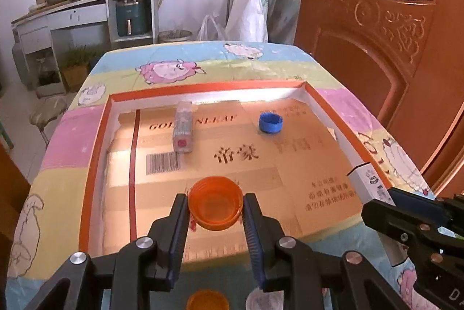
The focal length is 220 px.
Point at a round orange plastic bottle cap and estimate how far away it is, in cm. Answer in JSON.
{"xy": [215, 202], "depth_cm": 12.0}
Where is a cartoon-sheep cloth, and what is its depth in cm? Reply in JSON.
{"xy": [168, 70], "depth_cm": 40.7}
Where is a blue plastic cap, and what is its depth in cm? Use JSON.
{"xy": [269, 122], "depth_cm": 27.8}
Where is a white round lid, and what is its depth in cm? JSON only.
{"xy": [264, 308], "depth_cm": 12.8}
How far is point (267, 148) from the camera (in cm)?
25.2
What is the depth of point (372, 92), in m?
0.578
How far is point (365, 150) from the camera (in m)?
0.222
